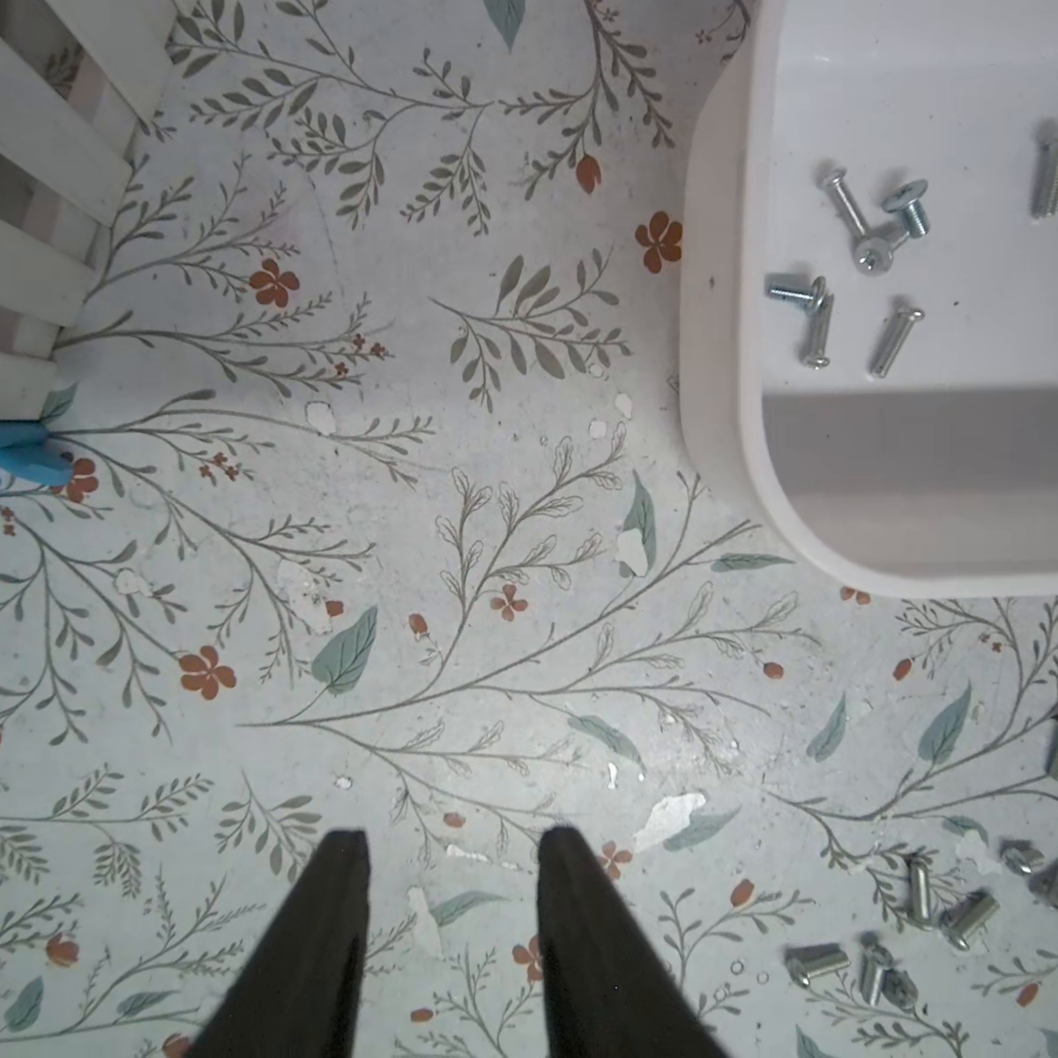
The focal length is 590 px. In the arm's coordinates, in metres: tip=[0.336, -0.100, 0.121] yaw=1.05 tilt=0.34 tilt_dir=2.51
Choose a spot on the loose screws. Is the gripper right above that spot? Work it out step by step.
Loose screws: pixel (920, 889)
Where the gripper would land: (457, 632)
Error right in the picture ≈ 0.179 m
Error up in the picture ≈ -0.098 m
Picture right, in the arm's axes = (cos(yaw), sin(yaw)) = (cos(1.05), sin(1.05)) = (0.498, 0.867)
Picture up, in the arm's axes = (-sin(yaw), cos(yaw)) = (-0.867, 0.498)
Move = error right × picture right + error up × picture up = 0.179 × (0.498, 0.867) + (-0.098) × (-0.867, 0.498) = (0.174, 0.106) m
Target = tip + move = (0.336, -0.100) + (0.174, 0.106) = (0.510, 0.006) m
Distance to move = √(0.174² + 0.106²) = 0.204 m
Lined up (within 0.02 m)? 0.204 ≥ 0.02, so no
